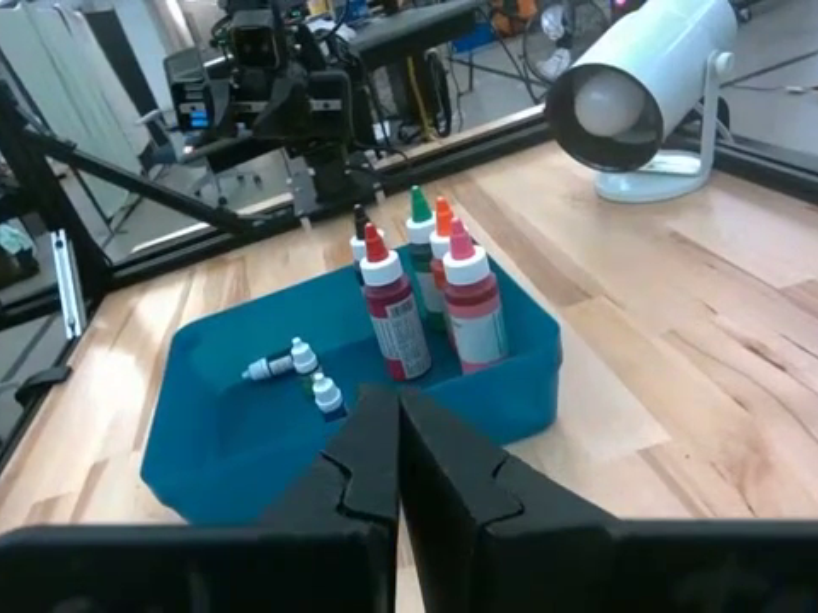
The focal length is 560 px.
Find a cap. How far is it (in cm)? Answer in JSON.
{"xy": [302, 355], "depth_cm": 41.6}
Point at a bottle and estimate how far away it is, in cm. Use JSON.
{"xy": [391, 295], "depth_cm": 37.7}
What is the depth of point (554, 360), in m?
0.30
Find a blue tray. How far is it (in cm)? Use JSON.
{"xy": [239, 431], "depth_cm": 43.1}
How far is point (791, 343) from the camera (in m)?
0.33
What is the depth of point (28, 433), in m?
0.53
